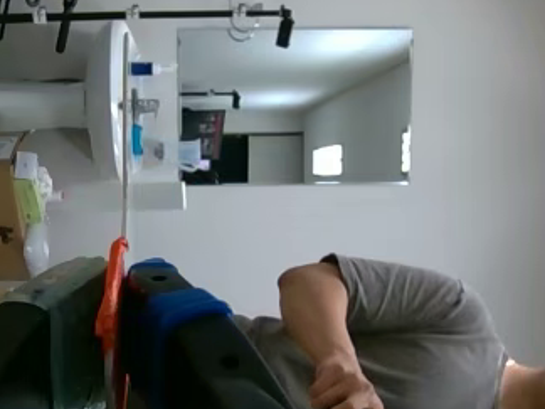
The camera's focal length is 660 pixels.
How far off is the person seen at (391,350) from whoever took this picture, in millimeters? roughly 1007 mm
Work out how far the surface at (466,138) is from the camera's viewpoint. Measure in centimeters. roughly 260.8 cm
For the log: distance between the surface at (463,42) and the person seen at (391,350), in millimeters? roughly 1852 mm
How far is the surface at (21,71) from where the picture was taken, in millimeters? roughly 2324 mm
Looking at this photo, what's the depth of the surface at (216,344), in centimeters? roughly 9.0 cm
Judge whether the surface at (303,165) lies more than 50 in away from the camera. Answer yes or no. yes
